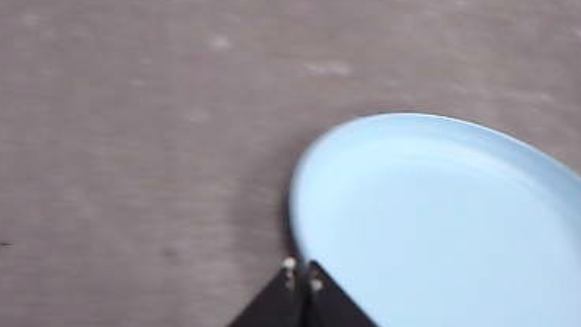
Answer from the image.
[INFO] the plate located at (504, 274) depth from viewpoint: 0.39 m.
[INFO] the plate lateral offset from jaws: 0.11 m to the right.
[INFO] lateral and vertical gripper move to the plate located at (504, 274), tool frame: 0.11 m to the right / 0.13 m down.
